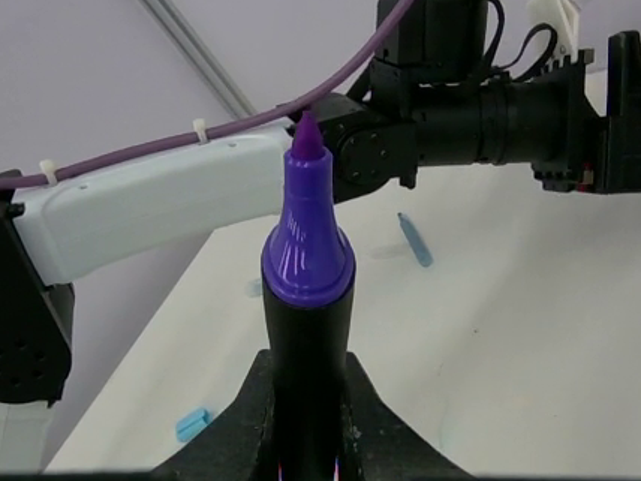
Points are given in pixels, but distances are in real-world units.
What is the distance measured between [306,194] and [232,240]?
0.811m

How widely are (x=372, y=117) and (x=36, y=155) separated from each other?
60.6 centimetres

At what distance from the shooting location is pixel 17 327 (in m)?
0.351

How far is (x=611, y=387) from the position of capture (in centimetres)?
40.2

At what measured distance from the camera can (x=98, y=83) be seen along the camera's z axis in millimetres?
880

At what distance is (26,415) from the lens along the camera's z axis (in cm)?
38.1

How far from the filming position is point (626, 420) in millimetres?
380

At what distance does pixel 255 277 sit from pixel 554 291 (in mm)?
405

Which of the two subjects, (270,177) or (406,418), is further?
(406,418)

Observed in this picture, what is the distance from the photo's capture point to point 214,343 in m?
0.727

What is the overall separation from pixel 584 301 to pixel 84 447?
2.038 feet

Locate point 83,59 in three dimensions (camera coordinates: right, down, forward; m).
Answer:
(-0.345, -0.262, 0.866)

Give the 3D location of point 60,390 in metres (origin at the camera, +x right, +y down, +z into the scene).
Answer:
(-0.174, 0.100, 0.382)

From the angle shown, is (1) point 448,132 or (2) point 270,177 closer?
(2) point 270,177

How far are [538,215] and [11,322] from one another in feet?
1.491

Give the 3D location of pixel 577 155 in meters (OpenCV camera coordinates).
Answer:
(0.174, -0.057, 0.401)

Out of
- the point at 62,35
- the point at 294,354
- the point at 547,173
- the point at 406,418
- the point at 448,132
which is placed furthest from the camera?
the point at 62,35

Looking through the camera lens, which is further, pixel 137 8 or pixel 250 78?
pixel 250 78

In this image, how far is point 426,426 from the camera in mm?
466

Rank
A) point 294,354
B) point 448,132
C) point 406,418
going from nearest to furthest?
1. point 294,354
2. point 448,132
3. point 406,418

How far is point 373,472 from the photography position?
0.074 meters

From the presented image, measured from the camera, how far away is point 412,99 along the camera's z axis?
15.94 inches

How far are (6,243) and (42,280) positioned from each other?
3.4 cm
